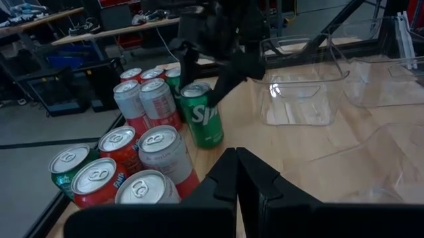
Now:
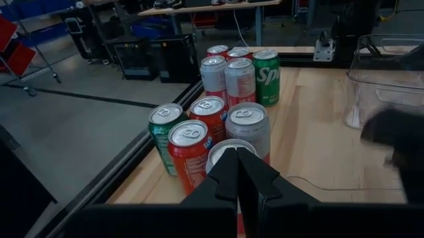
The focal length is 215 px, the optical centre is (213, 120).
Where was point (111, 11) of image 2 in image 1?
[18, 44]
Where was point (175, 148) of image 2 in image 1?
[81, 197]
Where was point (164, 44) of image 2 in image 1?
[89, 72]
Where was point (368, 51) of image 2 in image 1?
[273, 52]
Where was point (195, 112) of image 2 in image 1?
[105, 148]
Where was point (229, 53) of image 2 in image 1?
[142, 76]
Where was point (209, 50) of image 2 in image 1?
[122, 76]
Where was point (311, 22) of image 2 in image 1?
hidden
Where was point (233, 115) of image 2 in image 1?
[145, 143]
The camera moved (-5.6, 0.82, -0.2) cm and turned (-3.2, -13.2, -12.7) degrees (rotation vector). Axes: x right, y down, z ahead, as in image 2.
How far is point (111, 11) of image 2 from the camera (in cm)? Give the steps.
Match in image 1: (18, 44)
Lens distortion: small
Without the rotation = (18, 44) rotated by (3.2, 13.2, 12.7) degrees = (109, 11)
Parallax in x = 109 - 111 = -2 px, too small to triangulate
Depth ≈ 369.5 cm
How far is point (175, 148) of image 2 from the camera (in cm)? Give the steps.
Match in image 1: (81, 197)
Lens distortion: small
Without the rotation = (81, 197) rotated by (3.2, 13.2, 12.7) degrees = (132, 154)
Parallax in x = 132 - 175 = -43 px
Pixels from centre = 132 - 213 = -81 px
Depth = (focal length * move right - pixels from centre * move ahead) / parallax = (215 * (-5.6) - (-81) * (-0.2)) / (-43) = (-1204 - 16.2) / (-43) = -1220.2 / (-43) = 28.4 cm
